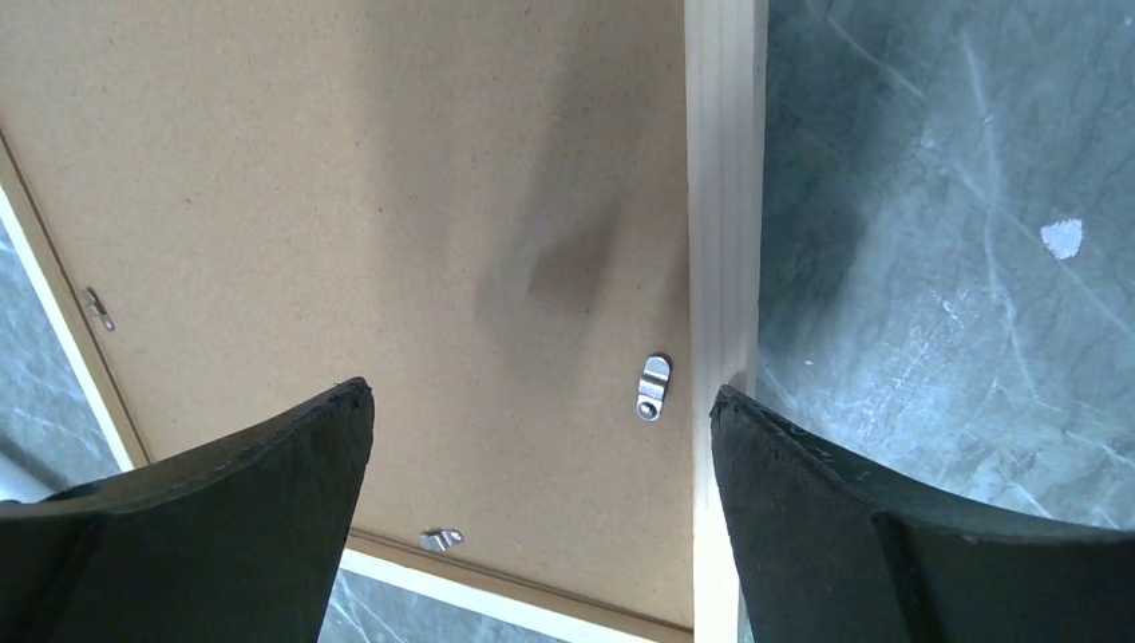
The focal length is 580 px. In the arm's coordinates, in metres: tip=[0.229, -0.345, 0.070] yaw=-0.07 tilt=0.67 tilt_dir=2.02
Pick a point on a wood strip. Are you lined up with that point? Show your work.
Wood strip: pixel (731, 83)
Spot straight below the gripper: (603, 334)
Offset right in the picture ≈ 0.037 m
Offset up in the picture ≈ 0.076 m
Picture right, in the arm's axes = (cos(yaw), sin(yaw)) = (cos(-0.07), sin(-0.07)) = (0.998, -0.070)
Picture up, in the arm's axes = (-sin(yaw), cos(yaw)) = (0.070, 0.998)
Move = offset right * picture right + offset up * picture up = 0.037 * (0.998, -0.070) + 0.076 * (0.070, 0.998) = (0.042, 0.073) m
Goal = tip + move = (0.229, -0.345) + (0.042, 0.073) = (0.271, -0.272) m
Distance to move = sqrt(0.042^2 + 0.073^2) = 0.084 m
Lined up (within 0.02 m)? 0.084 >= 0.02, so no
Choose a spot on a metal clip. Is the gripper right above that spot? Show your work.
Metal clip: pixel (656, 369)
Spot straight below the gripper: (603, 334)
Offset right in the picture ≈ 0.019 m
Offset up in the picture ≈ -0.010 m
Picture right, in the arm's axes = (cos(yaw), sin(yaw)) = (cos(-0.07), sin(-0.07)) = (0.998, -0.070)
Picture up, in the arm's axes = (-sin(yaw), cos(yaw)) = (0.070, 0.998)
Move = offset right * picture right + offset up * picture up = 0.019 * (0.998, -0.070) + (-0.010) * (0.070, 0.998) = (0.018, -0.011) m
Goal = tip + move = (0.229, -0.345) + (0.018, -0.011) = (0.247, -0.356) m
Distance to move = sqrt(0.018^2 + (-0.011)^2) = 0.021 m
Lined up (within 0.02 m)? 0.021 >= 0.02, so no
